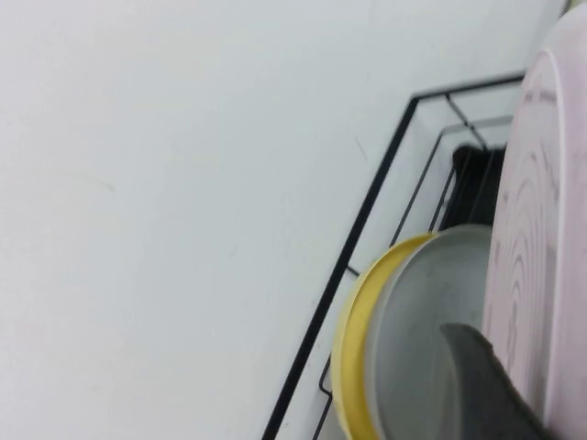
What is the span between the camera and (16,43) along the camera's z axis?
37.1cm

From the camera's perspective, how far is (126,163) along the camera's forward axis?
41.7 centimetres

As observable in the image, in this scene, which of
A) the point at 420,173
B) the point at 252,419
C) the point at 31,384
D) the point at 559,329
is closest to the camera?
the point at 559,329

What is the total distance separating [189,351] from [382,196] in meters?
0.246

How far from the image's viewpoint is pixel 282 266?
19.62 inches

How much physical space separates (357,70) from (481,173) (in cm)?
18.0

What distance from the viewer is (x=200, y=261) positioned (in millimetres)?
451

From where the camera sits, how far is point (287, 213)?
0.501 metres

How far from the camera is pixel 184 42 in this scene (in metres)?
0.443

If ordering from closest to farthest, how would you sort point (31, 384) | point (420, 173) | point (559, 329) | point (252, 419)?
point (559, 329)
point (31, 384)
point (252, 419)
point (420, 173)

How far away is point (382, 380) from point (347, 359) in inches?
1.19

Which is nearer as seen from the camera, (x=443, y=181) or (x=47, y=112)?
(x=47, y=112)

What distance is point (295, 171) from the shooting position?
1.648ft

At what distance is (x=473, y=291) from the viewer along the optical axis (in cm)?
40.3

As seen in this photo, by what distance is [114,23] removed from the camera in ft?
1.350

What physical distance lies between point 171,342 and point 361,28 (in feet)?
1.119

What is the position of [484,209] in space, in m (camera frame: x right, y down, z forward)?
(0.204, -0.019, 0.583)

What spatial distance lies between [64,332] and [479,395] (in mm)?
361

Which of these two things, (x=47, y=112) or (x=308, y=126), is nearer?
(x=47, y=112)

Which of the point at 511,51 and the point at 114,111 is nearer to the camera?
the point at 114,111

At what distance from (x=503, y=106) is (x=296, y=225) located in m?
0.293

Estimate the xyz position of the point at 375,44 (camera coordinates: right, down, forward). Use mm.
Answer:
(83, -180, 547)

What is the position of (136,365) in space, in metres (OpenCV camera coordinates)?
(-0.116, 0.104, 0.418)
